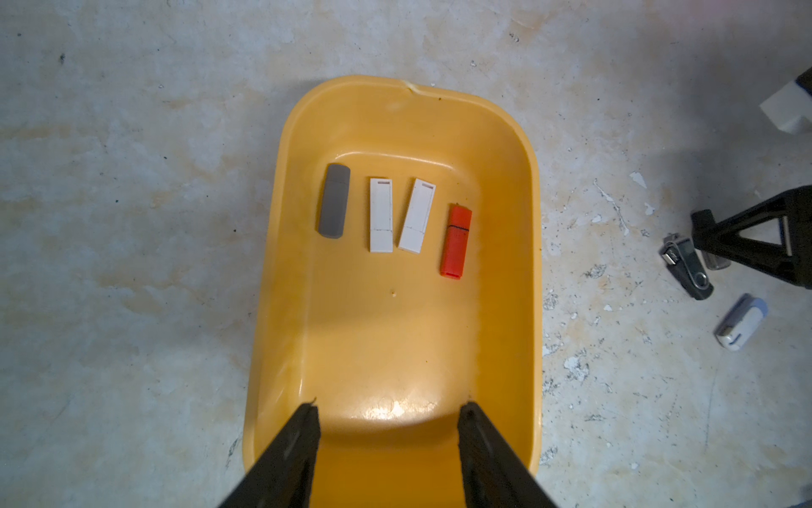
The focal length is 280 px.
From the jaws, how far left or right is the red usb flash drive at (x=461, y=214)?
56 mm to the right
From this vantage point, how far off is the red usb flash drive at (x=461, y=214)?
237 mm
